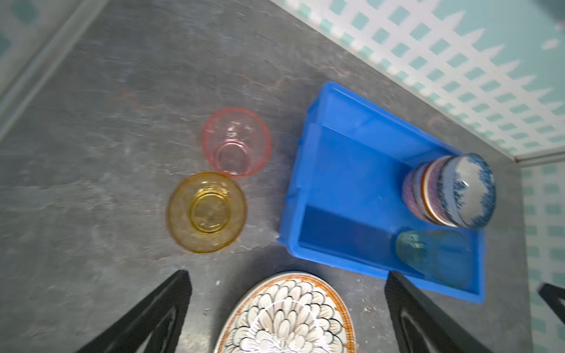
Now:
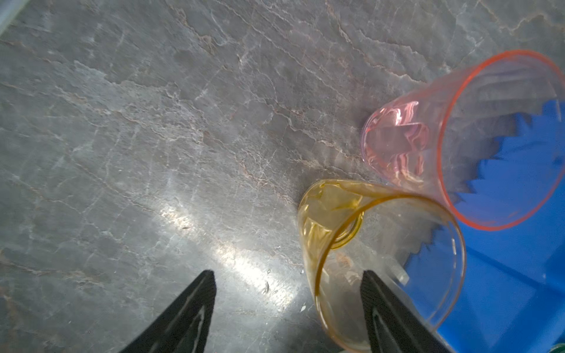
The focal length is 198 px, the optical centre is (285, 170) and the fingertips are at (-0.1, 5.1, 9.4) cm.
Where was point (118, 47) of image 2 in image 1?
[44, 169]
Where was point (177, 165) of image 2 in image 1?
[97, 222]
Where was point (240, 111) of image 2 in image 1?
[133, 176]
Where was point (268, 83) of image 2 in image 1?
[146, 156]
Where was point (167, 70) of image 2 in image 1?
[79, 171]
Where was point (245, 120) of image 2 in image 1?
[137, 180]
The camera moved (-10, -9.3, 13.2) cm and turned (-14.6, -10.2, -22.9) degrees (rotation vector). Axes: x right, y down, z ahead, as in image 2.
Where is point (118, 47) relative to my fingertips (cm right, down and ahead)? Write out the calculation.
Match in image 1: (44, 169)
Lens distortion: small
Corrected for the turn = (44, 169) rotated by (14.6, 10.2, 22.9) degrees = (126, 43)
Shift in x = 126 - 118 = 8 px, too small to triangulate
Estimated depth ≈ 14.3 cm
Right of the camera ≈ -12.2 cm
Down from the camera ≈ -8.3 cm
Offset = (right, down, depth) - fingertips = (-12.2, -8.3, 14.3) - (-0.1, 5.1, 9.4) = (-12.1, -13.4, 4.9) cm
Is that point where the fingertips would close? no
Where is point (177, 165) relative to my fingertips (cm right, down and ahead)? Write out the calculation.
Match in image 1: (97, 222)
Lens distortion: small, but non-square pixels can throw off triangulation
Estimated depth ≈ 16.0 cm
Right of the camera ≈ -8.9 cm
Down from the camera ≈ -0.3 cm
Offset = (right, down, depth) - fingertips = (-8.9, -0.3, 16.0) - (-0.1, 5.1, 9.4) = (-8.8, -5.4, 6.6) cm
Is that point where the fingertips would close? no
